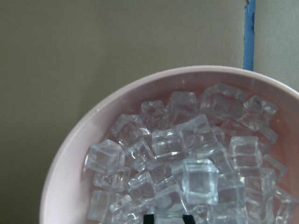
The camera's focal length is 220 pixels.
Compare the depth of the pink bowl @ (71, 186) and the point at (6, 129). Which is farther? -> The point at (6, 129) is deeper.
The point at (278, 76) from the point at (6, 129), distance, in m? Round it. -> Just about 0.29 m.
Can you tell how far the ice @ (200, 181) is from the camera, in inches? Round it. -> 6 in, roughly.
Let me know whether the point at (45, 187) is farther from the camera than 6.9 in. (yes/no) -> No
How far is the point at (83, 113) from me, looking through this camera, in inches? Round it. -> Looks like 9 in.
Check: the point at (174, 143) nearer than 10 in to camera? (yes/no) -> Yes
